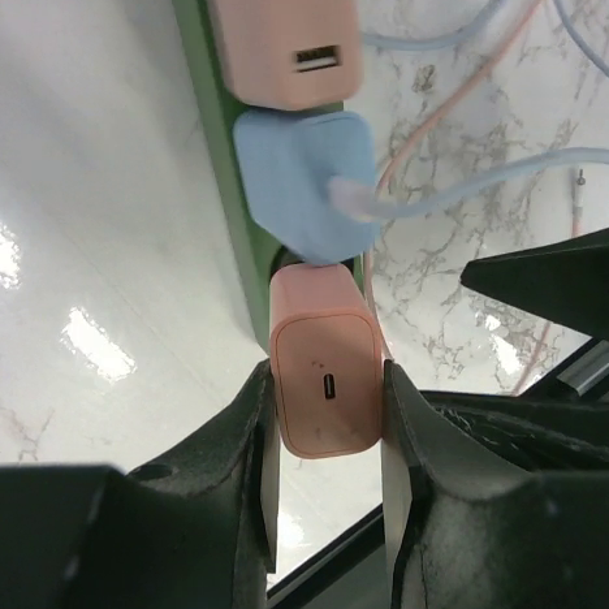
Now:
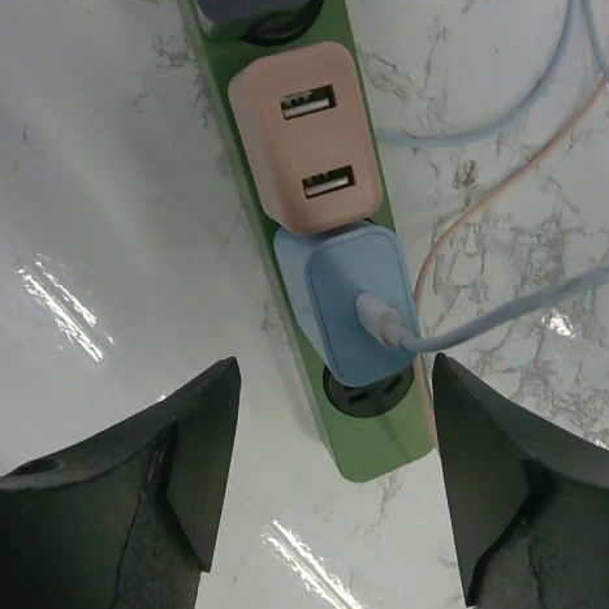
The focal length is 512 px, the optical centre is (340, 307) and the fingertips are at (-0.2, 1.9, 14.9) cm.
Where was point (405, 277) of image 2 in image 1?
[373, 167]
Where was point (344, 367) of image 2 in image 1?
[311, 244]
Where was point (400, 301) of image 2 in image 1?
[369, 185]
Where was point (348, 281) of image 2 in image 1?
[322, 162]
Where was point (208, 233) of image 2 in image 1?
[159, 125]
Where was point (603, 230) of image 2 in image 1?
[540, 145]
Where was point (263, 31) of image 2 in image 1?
out of view
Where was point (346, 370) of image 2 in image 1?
[313, 246]
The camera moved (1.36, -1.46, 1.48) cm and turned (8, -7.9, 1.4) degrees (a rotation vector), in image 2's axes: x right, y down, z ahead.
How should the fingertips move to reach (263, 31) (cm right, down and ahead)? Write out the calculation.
In image 1: out of view, so can't triangulate
Depth ≈ 14.4 cm
Right of the camera = (x − centre x) × depth / focal length = (263 − 340) × 14.4 / 512 = -2.2 cm
Down from the camera = (y − centre y) × depth / focal length = (31 − 307) × 14.4 / 512 = -7.8 cm
From the fingertips = (right, down, depth) − fingertips = (-2.2, -7.8, 14.4) − (-0.2, 1.9, 14.9) = (-2.0, -9.7, -0.5) cm
Between the fingers? no
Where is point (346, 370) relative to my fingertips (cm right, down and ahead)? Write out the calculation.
In image 1: (313, 246)
Lens distortion: small
With the camera's turn undone = (313, 246) rotated by (-8, 7.9, -1.4) degrees = (383, 318)
Disparity in y = 318 − 370 = -52 px
Pixels from centre = 318 − 307 = 11 px
Depth = (focal length × move down − pixels from centre × move ahead) / disparity = (512 × (-1.46) − 11 × 1.48) / (-52) = (-747.52 − 16.28) / (-52) = -763.8 / (-52) = 14.7 cm
Right of the camera = (x − centre x) × depth / focal length = (346 − 340) × 14.7 / 512 = 0.2 cm
Down from the camera = (y − centre y) × depth / focal length = (370 − 307) × 14.7 / 512 = 1.8 cm
From the fingertips = (right, down, depth) − fingertips = (0.2, 1.8, 14.7) − (-0.2, 1.9, 14.9) = (0.4, -0.1, -0.2) cm
Between the fingers? yes
